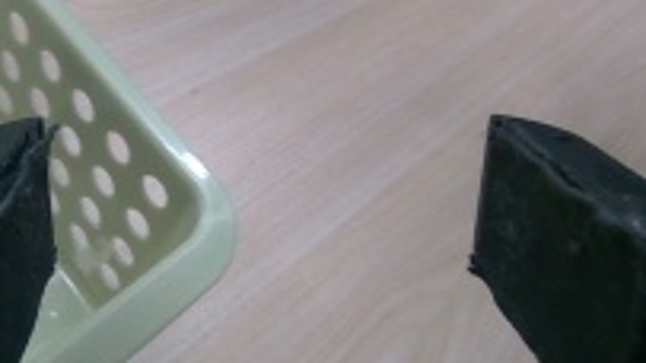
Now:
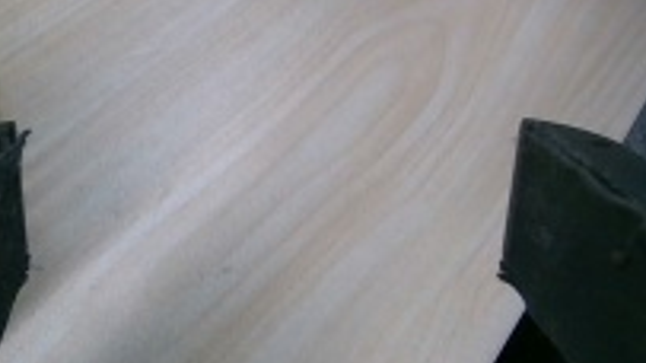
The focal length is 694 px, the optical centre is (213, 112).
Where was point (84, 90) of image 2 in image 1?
[178, 331]
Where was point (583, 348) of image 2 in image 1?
on the gripper
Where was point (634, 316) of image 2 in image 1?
on the gripper
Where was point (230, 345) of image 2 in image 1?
out of view
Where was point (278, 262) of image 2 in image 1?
out of view
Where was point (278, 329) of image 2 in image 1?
out of view
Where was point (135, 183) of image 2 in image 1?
out of view
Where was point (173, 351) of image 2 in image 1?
out of view
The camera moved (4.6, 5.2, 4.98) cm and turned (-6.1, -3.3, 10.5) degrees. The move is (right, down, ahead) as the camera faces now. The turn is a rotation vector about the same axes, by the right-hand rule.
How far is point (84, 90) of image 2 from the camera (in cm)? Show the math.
Same point in image 1: (178, 331)
Lens distortion: small
Corrected for the turn = (178, 331) rotated by (6.1, 3.3, -10.5) degrees = (251, 252)
Disparity in x = 251 - 84 = 167 px
Pixels from centre = 251 - 213 = 38 px
Depth = (focal length · move right - pixels from centre · move ahead) / disparity = (694 · 4.6 - 38 · 4.98) / 167 = (3192.4 - 189.24) / 167 = 3003.16 / 167 = 18.0 cm
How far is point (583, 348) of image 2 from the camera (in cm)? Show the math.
Same point in image 1: it moves with the camera, so can't triangulate
Depth ≈ 7.9 cm
